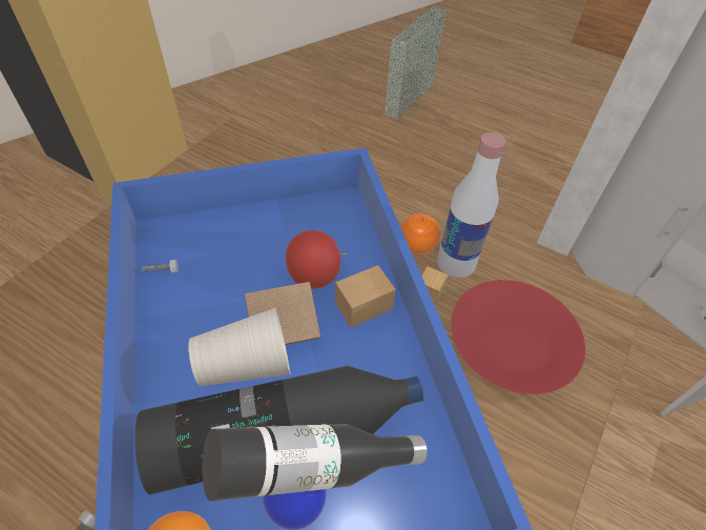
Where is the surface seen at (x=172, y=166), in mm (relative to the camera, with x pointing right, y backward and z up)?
(-324, -909, 177)

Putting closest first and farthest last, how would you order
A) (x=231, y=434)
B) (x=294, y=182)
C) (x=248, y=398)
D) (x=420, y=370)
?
(x=231, y=434) < (x=248, y=398) < (x=420, y=370) < (x=294, y=182)

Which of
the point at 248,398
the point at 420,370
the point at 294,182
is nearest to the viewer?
the point at 248,398

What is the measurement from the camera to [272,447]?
45.3 centimetres

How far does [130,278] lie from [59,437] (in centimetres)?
22.5

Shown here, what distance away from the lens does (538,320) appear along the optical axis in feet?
2.366

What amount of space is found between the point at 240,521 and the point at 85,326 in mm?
345

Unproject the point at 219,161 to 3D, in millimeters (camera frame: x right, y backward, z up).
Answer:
(-244, -922, 189)

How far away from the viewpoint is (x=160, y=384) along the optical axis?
64.1 centimetres

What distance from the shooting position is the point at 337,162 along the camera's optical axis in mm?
834

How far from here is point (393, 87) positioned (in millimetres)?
2445

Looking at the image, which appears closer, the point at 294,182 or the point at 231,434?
the point at 231,434

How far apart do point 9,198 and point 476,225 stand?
217.2cm

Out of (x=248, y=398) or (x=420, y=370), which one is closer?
(x=248, y=398)

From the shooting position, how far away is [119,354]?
0.598 meters

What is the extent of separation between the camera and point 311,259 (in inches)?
26.91

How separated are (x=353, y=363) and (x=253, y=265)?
0.222 metres

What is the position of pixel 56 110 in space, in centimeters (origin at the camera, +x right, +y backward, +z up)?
(-114.2, -193.8, 59.2)

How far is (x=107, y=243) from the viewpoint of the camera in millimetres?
789

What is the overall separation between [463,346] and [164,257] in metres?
0.462

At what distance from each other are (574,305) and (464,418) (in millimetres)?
286

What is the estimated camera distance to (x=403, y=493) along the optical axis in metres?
0.569
